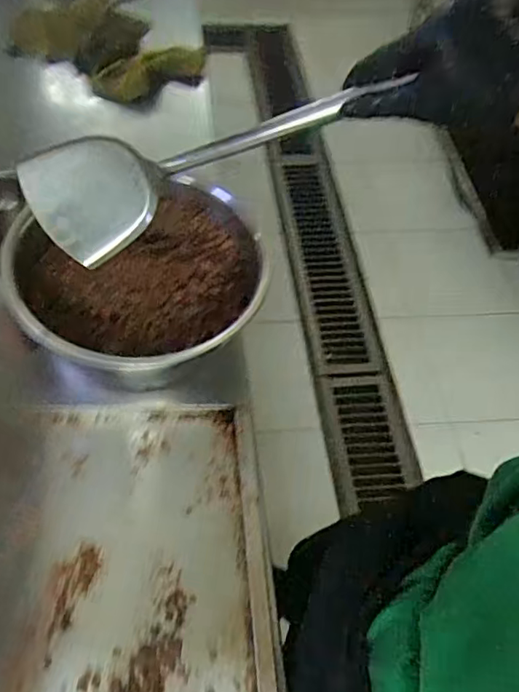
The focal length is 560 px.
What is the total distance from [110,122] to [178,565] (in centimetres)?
96.6

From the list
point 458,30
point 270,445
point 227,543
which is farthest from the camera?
point 270,445

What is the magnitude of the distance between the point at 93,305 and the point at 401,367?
1.737m

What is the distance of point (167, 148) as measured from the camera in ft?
4.164

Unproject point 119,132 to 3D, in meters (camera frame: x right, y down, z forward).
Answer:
(-0.318, -0.475, 1.229)

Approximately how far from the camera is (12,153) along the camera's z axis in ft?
4.117

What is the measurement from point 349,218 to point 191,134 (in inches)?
43.77

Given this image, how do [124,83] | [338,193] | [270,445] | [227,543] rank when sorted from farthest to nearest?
[338,193]
[270,445]
[124,83]
[227,543]

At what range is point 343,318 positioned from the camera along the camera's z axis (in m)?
2.050

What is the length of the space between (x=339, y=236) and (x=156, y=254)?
1.608m

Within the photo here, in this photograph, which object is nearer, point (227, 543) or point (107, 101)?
point (227, 543)

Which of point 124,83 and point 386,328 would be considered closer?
point 124,83

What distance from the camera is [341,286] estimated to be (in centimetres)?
212.0

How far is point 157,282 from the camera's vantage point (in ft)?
2.371

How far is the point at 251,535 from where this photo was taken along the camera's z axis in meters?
0.618

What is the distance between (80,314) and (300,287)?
1.409 metres

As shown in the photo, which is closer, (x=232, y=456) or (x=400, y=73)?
(x=400, y=73)

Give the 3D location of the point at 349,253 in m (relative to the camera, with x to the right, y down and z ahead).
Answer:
(0.349, -0.367, 2.303)

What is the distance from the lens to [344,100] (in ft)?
1.641

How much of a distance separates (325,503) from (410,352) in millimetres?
831

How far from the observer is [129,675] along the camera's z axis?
0.549 meters

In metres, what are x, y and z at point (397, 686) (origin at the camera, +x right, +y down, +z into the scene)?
(0.097, 0.244, 0.401)

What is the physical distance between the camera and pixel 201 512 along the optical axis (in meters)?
0.659
